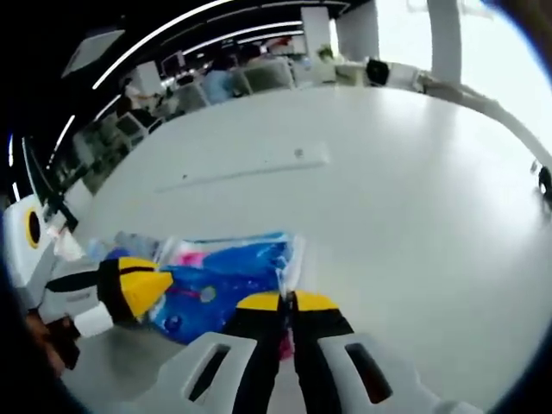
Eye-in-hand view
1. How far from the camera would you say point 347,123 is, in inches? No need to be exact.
I'd say 13 inches.
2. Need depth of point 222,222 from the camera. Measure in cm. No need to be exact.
I'd say 20 centimeters.
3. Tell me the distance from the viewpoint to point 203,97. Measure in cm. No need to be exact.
Somewhere near 132 centimeters.
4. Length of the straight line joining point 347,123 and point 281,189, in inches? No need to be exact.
Around 9 inches.
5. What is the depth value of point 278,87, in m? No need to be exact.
1.41 meters.
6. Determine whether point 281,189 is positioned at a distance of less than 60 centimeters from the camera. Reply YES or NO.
YES
